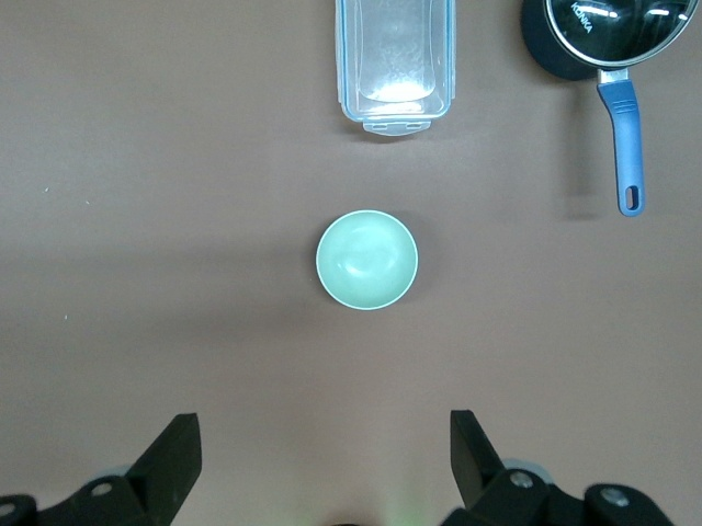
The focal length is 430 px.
Between the spot at 562,23 and the spot at 86,310, the one closer to the camera is the spot at 562,23.
The range from the camera to the spot at 451,243 is sixty-one centimetres.
When the spot at 407,16 and the spot at 315,294 are compared by camera distance, the farther is the spot at 315,294.
In camera coordinates, the spot at 221,136 has a depth of fifty-eight centimetres.
Relative to the camera, the spot at 575,69 sits at a depth of fifty-three centimetres.
